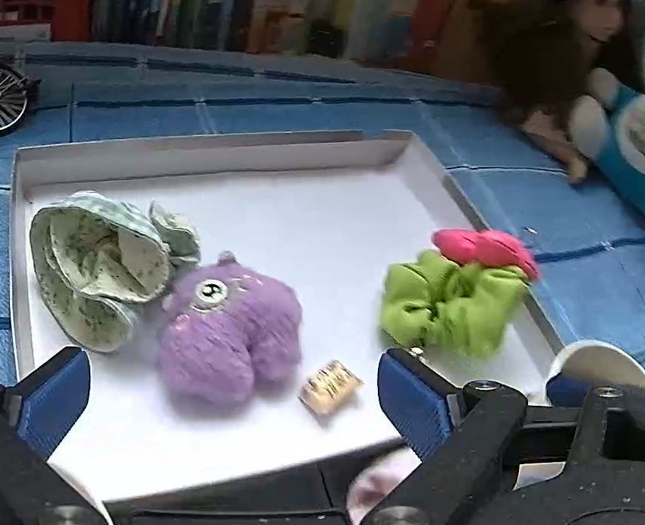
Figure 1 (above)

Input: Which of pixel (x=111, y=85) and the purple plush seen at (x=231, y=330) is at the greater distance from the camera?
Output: Farther: pixel (x=111, y=85)
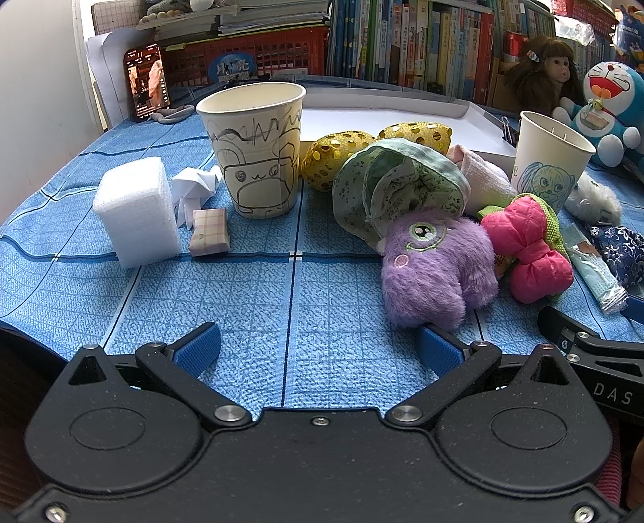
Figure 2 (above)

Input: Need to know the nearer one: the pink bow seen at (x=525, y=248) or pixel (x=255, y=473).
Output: Pixel (x=255, y=473), it seems.
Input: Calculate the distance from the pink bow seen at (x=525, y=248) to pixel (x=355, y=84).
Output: Around 49.9 cm, point to point.
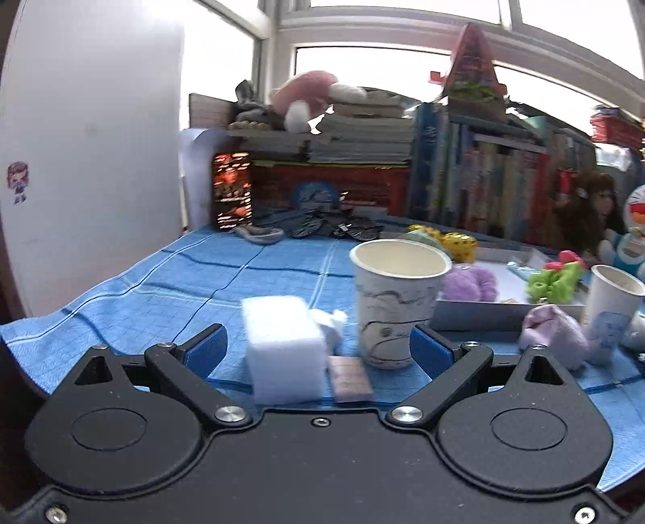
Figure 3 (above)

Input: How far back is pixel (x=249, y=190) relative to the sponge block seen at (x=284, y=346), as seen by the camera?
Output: That's about 42.1 cm.
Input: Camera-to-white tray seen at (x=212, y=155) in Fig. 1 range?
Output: Roughly 37.7 cm.
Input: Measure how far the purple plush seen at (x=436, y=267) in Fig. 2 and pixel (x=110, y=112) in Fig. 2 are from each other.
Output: Around 57.5 cm, point to point.
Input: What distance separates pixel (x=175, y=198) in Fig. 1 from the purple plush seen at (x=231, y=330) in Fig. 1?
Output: roughly 12.8 cm
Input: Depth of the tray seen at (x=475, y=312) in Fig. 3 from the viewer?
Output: Estimated at 26.2 cm.
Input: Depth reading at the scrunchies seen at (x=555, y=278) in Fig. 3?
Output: 31.0 cm from the camera.
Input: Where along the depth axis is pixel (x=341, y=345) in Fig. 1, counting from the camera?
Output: 32.4 cm or so.
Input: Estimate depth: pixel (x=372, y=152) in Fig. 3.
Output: The camera is 57.4 cm from pixel (x=372, y=152) in Fig. 3.
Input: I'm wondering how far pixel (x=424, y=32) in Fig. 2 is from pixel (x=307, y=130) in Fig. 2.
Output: My estimate is 41.3 cm.
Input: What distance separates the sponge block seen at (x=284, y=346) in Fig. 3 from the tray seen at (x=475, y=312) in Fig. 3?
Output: Just about 19.6 cm.
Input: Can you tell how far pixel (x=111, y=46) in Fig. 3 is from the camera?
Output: 24.0 cm or so.
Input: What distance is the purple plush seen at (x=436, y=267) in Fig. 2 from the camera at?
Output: That's 14.6 cm.
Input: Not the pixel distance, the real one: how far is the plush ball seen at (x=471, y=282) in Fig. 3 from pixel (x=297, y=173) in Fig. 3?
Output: Approximately 42.9 cm.
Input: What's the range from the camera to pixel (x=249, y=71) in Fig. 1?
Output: I'd estimate 49.4 cm.
